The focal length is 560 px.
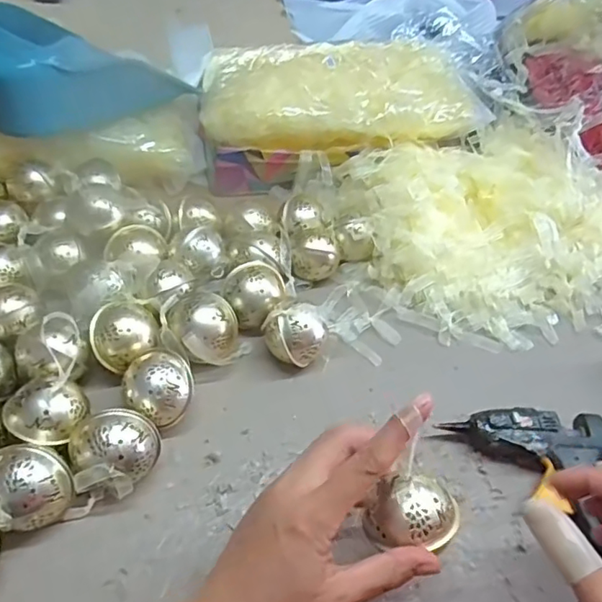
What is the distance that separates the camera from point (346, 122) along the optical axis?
0.607 m

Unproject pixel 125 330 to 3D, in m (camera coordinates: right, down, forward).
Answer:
(-0.140, 0.023, 0.450)

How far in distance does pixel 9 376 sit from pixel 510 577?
0.403m

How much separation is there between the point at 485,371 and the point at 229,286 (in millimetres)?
249

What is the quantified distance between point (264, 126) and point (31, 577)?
460 mm

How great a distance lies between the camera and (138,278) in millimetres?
499

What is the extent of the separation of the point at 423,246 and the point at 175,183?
29.2cm

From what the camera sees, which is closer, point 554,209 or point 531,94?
point 554,209

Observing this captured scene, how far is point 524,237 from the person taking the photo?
579 millimetres

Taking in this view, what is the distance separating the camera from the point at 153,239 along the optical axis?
54.3cm

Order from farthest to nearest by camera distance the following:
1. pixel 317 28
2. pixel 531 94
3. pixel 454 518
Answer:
1. pixel 317 28
2. pixel 531 94
3. pixel 454 518

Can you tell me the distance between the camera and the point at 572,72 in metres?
0.701

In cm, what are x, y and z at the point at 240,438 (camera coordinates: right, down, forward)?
(-4.9, 11.1, 45.3)

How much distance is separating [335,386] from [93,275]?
0.749 ft

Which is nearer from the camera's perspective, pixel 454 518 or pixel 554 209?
pixel 454 518

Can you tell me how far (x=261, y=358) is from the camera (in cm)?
50.2

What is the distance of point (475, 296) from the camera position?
0.549 m

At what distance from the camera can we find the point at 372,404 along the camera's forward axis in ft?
1.591

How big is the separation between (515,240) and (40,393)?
0.465 meters

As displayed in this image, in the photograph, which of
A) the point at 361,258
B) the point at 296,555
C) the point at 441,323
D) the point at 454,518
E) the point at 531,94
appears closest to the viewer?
the point at 296,555

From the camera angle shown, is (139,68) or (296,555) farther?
(139,68)

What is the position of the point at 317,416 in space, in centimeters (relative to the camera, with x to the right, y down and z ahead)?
(1.4, 9.7, 47.6)

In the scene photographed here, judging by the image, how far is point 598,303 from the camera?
587 mm
